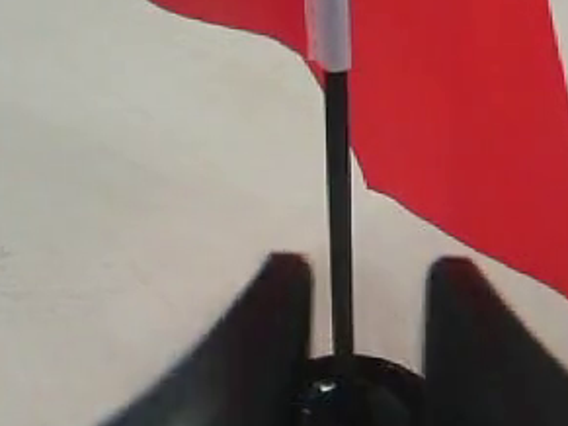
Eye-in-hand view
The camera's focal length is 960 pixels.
Where along the depth axis is the surface at (461,75), counting from the camera? Give it in cm. Round it.
=> around 20 cm
How far off is the surface at (416,169) from the surface at (496,270)? Give it in cm. Round it.
=> around 14 cm
For the log: distance between the surface at (57,364) and the surface at (287,172)? Give it in cm. Round it.
=> around 12 cm
What distance separates the surface at (8,77) from the camera? Give it in cm. Round it.
=> around 47 cm
Which one is less deep in the scene, the surface at (287,172) or the surface at (57,364)?
=> the surface at (57,364)
